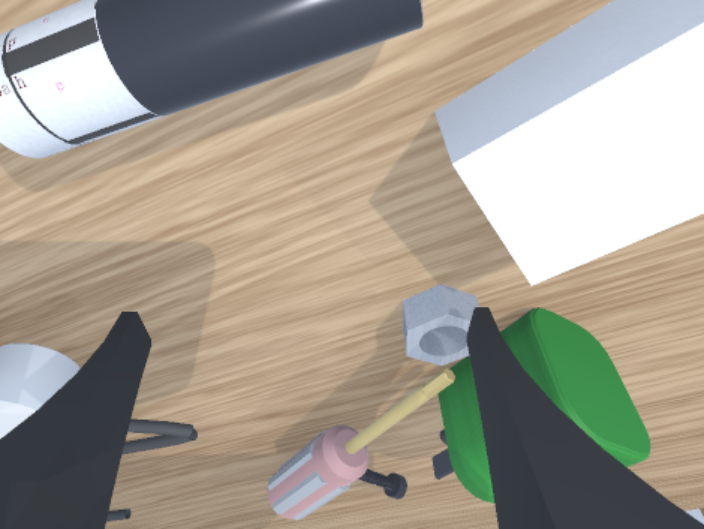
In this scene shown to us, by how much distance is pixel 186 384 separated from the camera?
152 mm

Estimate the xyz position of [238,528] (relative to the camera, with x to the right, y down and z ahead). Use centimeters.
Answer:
(-5.9, 13.8, 25.0)

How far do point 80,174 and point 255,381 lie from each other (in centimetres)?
8.3

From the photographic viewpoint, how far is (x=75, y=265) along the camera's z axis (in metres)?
0.114

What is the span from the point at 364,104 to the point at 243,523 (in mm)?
234

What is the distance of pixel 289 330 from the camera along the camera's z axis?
0.439 feet

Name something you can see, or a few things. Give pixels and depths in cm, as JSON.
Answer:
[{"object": "battery", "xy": [201, 27], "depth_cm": 6.0}, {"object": "charger", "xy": [563, 378], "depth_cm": 11.1}, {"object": "bolt", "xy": [390, 483], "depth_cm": 19.8}, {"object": "block", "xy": [656, 99], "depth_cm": 6.9}, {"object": "cap", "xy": [14, 387], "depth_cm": 12.5}, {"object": "nut", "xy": [435, 313], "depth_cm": 11.7}]

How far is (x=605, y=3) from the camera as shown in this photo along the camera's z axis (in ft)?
0.251

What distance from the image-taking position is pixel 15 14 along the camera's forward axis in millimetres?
74

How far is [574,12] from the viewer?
7.7 centimetres

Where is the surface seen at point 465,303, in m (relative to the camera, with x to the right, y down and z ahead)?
(0.029, 0.010, 0.121)

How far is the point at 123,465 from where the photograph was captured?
0.631ft

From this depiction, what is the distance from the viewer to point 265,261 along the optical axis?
4.51 inches

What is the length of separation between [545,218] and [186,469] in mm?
179
